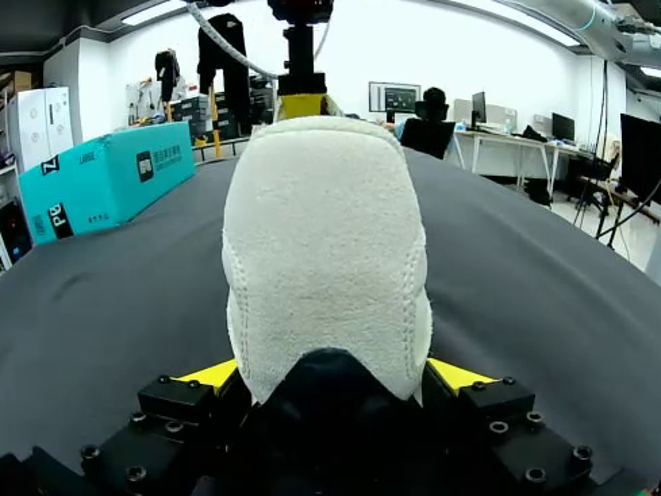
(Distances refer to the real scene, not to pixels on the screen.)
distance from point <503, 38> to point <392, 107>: 2.11 m
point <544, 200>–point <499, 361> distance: 3.74 m
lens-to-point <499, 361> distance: 0.13 m
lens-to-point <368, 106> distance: 2.91 m
